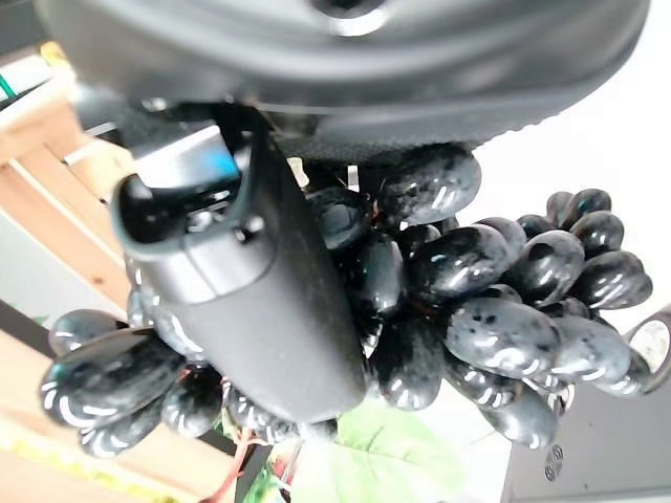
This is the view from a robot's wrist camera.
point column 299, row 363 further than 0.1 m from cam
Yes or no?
no
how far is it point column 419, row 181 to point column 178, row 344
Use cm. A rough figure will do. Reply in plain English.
The estimated distance from point column 178, row 344 to point column 419, row 181 is 7 cm.
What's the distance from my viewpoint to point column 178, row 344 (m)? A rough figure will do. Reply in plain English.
Seen from the camera, point column 178, row 344 lies at a depth of 0.08 m.
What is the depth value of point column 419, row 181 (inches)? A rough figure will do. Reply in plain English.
The camera sees point column 419, row 181 at a depth of 3 in.
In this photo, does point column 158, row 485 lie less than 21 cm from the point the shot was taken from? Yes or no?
no
